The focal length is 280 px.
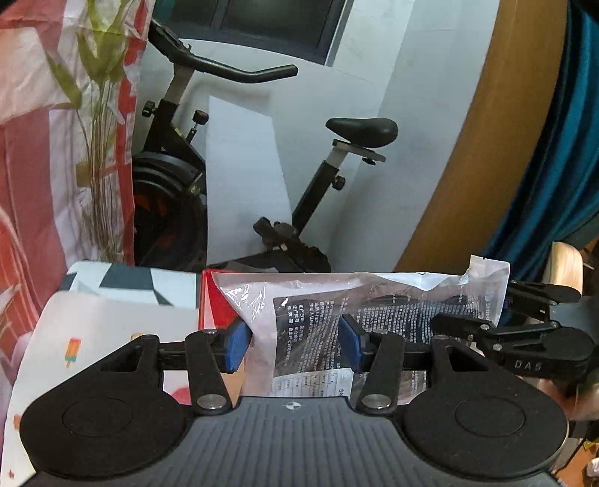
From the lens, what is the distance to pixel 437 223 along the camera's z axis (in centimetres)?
74.5

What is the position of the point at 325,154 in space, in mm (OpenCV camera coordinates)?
(137, -431, 1166)

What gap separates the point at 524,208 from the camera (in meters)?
0.72

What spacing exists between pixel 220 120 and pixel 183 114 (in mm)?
269

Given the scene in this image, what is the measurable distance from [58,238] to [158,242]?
57.9 centimetres

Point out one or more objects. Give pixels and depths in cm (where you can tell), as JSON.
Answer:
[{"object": "bag", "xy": [337, 307]}, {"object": "patterned table", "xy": [94, 337], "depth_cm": 33.7}, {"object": "exercise bike", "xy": [170, 209], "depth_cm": 88.2}, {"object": "red box", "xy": [215, 300]}]

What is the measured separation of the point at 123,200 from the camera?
65.8cm

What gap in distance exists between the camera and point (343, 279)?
17.7 centimetres

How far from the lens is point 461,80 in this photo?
2.012 feet

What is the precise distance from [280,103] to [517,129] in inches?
34.59

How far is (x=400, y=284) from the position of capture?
0.610 feet

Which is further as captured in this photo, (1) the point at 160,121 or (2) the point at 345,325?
(1) the point at 160,121

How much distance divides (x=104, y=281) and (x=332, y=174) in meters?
0.77

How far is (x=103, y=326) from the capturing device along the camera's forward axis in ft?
1.18

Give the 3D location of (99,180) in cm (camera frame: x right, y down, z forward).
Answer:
(-43.6, -16.3, 50.4)

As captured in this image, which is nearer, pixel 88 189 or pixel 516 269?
pixel 88 189

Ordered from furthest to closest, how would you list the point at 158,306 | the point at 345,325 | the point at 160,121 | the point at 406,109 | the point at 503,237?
the point at 406,109
the point at 503,237
the point at 160,121
the point at 158,306
the point at 345,325

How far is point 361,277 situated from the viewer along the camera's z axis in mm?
180
